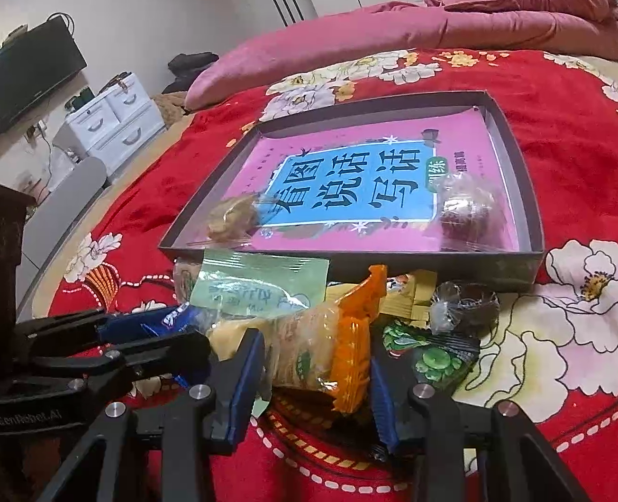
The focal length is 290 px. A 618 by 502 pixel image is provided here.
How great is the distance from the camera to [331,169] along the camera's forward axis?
0.899 ft

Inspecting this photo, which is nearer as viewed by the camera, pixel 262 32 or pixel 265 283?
pixel 265 283

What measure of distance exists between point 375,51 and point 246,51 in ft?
1.215

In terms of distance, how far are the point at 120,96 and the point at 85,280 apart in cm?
144.2

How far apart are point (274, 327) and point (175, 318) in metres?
0.068

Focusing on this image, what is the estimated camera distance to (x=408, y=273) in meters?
0.151

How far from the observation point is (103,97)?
109.6 cm

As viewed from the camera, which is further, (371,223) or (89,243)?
(89,243)

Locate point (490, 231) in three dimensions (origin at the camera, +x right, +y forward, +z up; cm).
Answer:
(10.3, 14.1, 1.2)

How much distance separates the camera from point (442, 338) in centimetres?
12.3

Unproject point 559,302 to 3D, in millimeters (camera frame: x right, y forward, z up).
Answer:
(136, 112, -26)

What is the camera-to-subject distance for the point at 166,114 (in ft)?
4.815

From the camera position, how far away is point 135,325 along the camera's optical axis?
149 millimetres

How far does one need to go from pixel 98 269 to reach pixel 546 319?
46.5cm

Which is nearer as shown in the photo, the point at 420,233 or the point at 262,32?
the point at 420,233

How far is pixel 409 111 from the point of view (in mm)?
286

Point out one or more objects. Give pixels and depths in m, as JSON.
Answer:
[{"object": "green-patterned sachet", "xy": [435, 356], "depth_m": 0.114}, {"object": "dark wrapped sweet", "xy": [463, 304], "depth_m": 0.125}, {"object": "pink book", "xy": [364, 176], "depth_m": 0.249}, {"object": "orange-ended cracker pack", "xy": [316, 346], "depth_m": 0.119}]

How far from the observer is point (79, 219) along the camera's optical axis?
103.0cm
